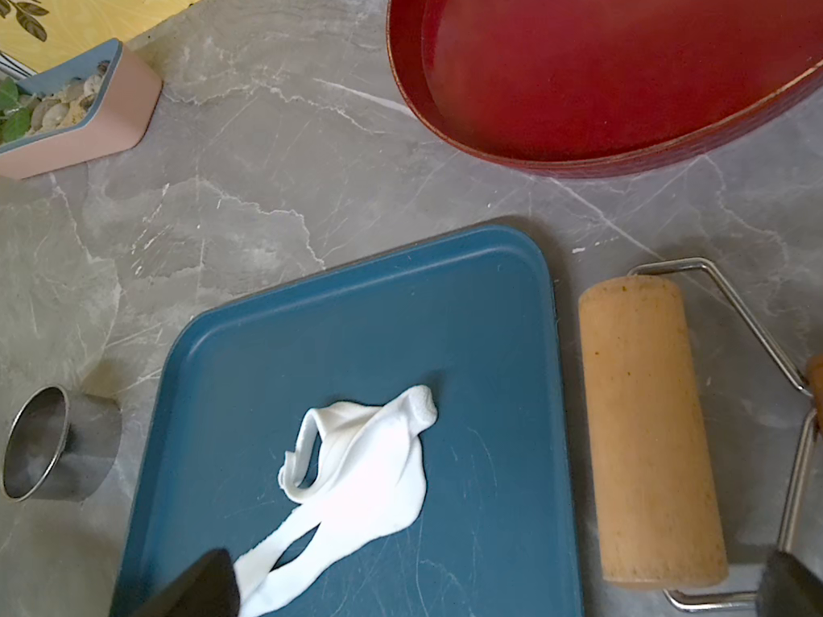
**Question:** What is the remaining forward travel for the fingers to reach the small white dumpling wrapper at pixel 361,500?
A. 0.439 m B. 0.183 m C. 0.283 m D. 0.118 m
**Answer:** D

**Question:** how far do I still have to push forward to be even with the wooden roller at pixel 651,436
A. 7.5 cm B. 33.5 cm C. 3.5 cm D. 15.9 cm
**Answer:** A

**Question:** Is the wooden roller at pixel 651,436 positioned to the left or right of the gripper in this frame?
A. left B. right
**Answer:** B

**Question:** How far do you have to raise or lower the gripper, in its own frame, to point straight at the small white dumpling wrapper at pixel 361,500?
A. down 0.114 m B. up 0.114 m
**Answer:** A

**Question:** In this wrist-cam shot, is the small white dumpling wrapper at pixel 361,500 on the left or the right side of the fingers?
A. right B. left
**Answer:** B

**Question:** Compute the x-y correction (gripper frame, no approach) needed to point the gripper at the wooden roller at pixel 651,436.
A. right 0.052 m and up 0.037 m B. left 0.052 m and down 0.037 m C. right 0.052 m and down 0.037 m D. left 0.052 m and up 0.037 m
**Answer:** C

